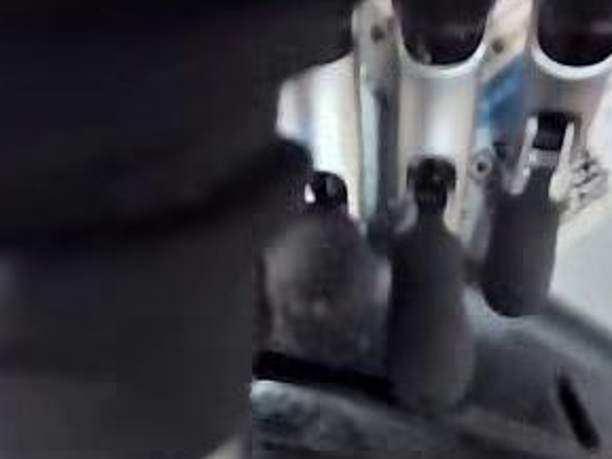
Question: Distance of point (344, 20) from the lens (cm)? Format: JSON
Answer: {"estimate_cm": 7.4}

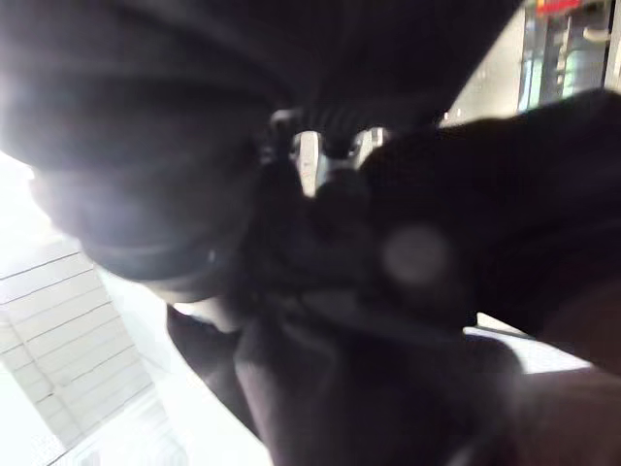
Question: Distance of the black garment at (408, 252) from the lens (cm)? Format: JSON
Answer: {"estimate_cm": 7.0}

